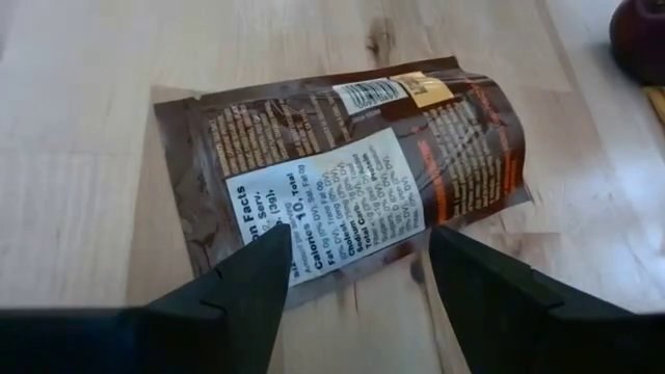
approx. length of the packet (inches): 5
